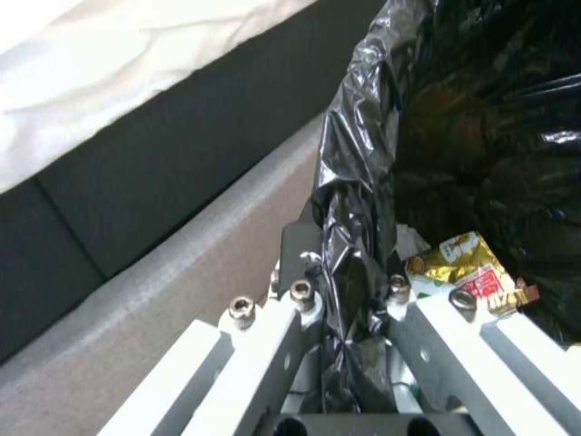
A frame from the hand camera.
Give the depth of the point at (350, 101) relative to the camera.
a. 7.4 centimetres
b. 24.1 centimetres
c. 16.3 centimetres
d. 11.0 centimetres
d
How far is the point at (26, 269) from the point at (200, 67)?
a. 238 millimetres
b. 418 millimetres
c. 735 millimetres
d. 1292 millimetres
a
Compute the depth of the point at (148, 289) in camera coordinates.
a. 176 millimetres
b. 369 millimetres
b
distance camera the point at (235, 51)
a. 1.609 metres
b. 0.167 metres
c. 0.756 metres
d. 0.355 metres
d
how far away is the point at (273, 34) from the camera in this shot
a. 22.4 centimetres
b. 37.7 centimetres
b
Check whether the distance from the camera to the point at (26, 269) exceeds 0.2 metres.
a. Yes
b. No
a
